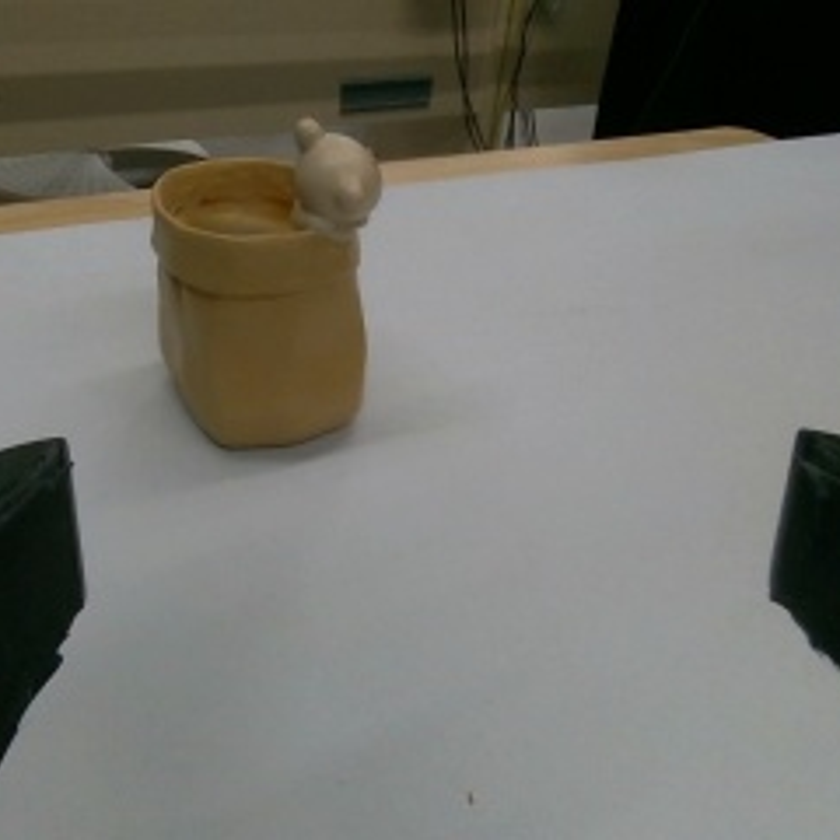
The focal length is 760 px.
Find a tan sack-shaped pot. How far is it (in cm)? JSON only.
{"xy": [260, 302], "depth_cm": 23.8}
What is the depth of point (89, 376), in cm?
30.3
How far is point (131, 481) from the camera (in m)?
0.256
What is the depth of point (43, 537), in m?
0.082
